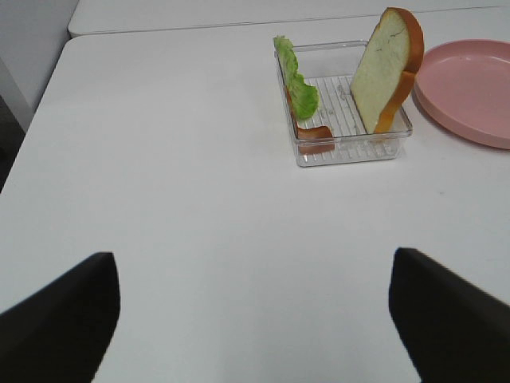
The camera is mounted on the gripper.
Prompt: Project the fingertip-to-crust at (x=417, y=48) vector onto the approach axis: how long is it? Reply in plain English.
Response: It's 12.8 inches.

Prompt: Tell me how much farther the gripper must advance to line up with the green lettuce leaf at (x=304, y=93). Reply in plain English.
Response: That'd be 15.3 inches.

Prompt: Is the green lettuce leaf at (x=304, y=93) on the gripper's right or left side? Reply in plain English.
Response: Right.

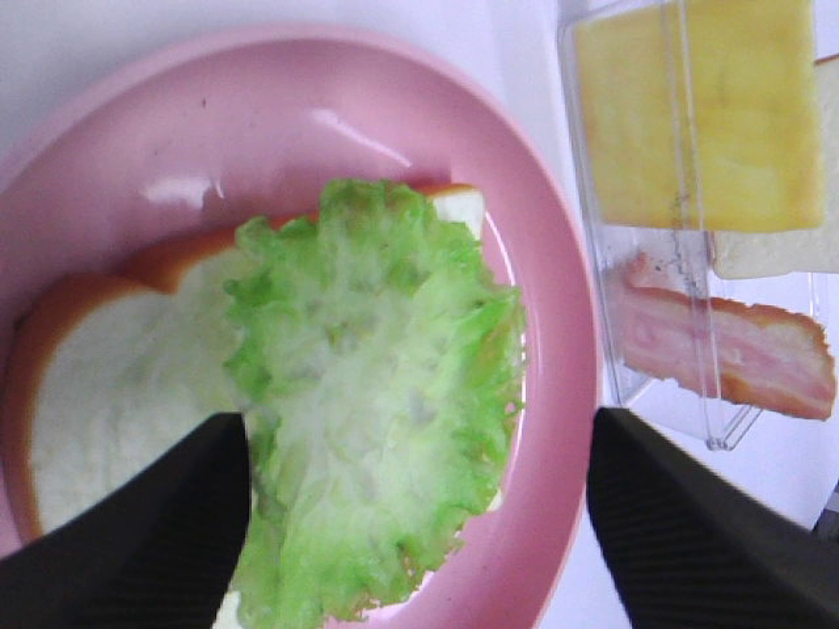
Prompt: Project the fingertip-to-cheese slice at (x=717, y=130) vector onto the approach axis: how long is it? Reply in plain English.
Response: It's 4.8 inches.

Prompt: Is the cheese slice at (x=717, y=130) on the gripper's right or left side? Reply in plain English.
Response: Right.

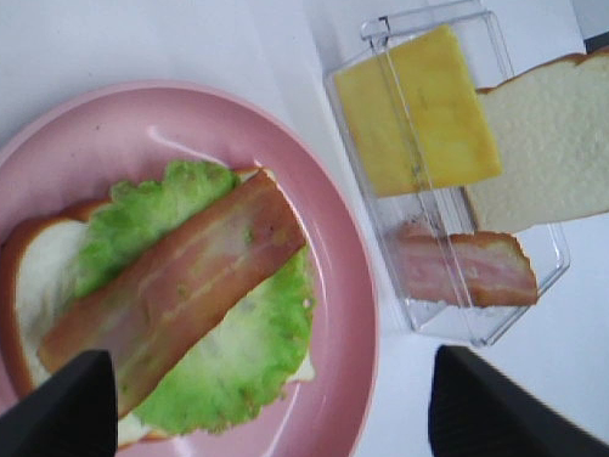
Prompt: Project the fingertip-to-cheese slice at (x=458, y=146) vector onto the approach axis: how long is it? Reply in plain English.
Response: It's 7.9 inches.

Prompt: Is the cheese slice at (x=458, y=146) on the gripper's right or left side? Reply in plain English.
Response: Right.

